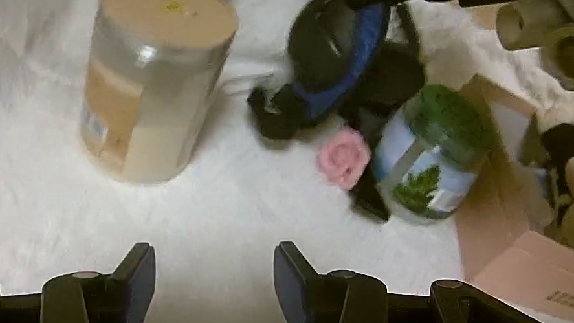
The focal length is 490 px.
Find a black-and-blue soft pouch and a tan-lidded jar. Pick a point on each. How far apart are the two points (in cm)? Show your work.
Black-and-blue soft pouch: at (340, 52), depth ≈ 27.9 cm
Tan-lidded jar: at (153, 91), depth ≈ 23.6 cm
Gap across the image ≈ 10.9 cm
Depth gap = 27.9 - 23.6 = 4.3 cm
Distance = √(gap across the image² + depth gap²) = √(10.9² + 4.3²) = 11.7 cm
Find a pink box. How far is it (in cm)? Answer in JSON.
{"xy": [560, 291], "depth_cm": 27.9}
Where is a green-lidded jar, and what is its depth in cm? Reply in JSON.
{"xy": [433, 155], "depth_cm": 28.6}
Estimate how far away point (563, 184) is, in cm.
33.8
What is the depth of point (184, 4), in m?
0.24
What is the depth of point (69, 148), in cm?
28.3
